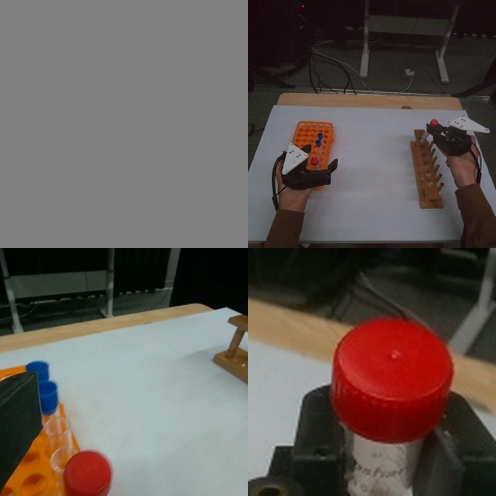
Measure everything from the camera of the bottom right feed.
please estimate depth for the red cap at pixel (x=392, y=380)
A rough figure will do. Looks like 0.07 m.
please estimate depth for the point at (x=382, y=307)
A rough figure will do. Looks like 1.79 m.
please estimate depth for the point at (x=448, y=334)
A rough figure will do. Looks like 1.65 m.
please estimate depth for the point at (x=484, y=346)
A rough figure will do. Looks like 1.60 m.
